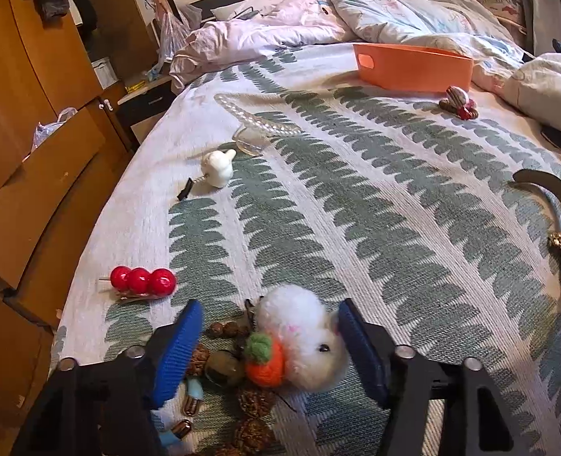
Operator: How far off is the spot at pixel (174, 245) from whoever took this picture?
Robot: 0.188 m
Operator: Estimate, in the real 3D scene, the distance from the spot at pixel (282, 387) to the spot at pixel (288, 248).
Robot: 0.090 m
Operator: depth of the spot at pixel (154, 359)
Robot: 0.066 m
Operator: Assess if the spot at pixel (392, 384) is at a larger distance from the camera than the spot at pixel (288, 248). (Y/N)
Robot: N
